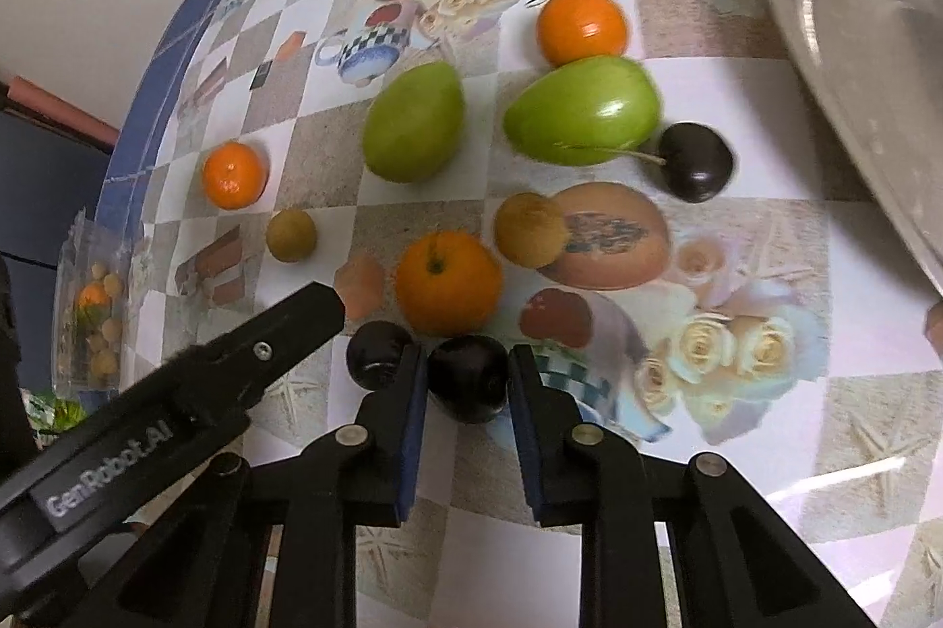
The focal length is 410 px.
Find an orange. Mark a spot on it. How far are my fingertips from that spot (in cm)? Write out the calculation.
Where the fingertips would meet: pixel (466, 366), depth ≈ 12.9 cm
Orange: pixel (447, 276), depth ≈ 12.7 cm
Ahead = object depth − fingertip depth = 12.7 − 12.9 = -0.2 cm
Right of the fingertips ≈ -0.6 cm
Down from the fingertips ≈ -2.9 cm
Straight-line distance = √(ahead² + right² + down²) = √((-0.2)² + (-0.6)² + (-2.9)²) = 3.0 cm
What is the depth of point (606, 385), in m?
0.126
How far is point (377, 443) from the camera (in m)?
0.077
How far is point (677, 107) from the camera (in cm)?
13.5
